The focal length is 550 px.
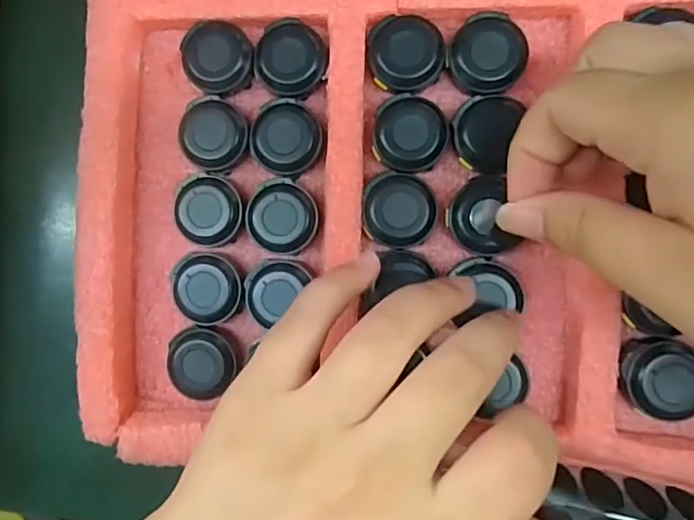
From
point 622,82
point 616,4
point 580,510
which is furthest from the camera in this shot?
point 616,4

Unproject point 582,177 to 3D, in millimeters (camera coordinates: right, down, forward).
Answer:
(77, -28, 186)

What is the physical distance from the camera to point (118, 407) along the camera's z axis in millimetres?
225

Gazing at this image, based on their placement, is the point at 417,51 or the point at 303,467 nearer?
the point at 303,467

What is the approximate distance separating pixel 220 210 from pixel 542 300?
0.440ft

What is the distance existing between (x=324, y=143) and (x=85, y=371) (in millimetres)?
138

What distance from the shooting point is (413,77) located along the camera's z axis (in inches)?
8.43

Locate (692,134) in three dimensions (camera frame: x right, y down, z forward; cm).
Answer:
(7.9, -2.9, 13.2)

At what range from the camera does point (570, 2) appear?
8.21 inches

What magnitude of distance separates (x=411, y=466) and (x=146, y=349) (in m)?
0.136

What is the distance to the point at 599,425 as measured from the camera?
216mm

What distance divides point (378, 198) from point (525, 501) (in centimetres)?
11.4

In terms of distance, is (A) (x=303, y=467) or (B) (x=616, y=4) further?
(B) (x=616, y=4)

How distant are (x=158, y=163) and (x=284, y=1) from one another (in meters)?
0.087

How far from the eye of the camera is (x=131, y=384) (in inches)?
9.17

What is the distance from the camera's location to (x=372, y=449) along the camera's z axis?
153 mm

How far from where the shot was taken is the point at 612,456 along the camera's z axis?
216 millimetres

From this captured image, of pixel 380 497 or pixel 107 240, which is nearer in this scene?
pixel 380 497

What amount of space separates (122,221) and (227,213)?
0.150 feet

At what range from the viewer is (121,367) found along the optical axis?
22.7cm

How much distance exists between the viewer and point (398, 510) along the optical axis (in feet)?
0.479

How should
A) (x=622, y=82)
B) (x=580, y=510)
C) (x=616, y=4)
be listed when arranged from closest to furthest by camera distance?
(x=622, y=82) → (x=580, y=510) → (x=616, y=4)

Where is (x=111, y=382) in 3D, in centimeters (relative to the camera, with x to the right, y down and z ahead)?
(-9.8, 5.1, 22.2)
